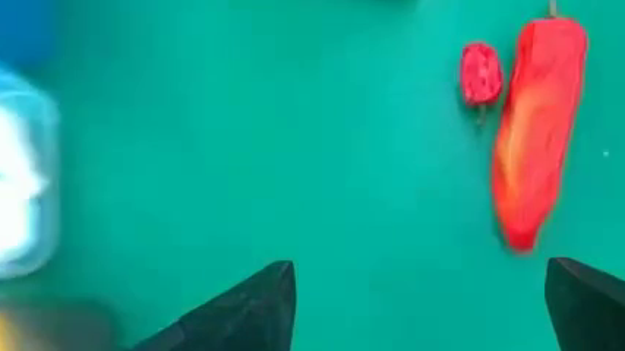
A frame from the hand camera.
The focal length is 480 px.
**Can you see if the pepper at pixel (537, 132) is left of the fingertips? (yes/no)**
no

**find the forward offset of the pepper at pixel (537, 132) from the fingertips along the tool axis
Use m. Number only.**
0.164

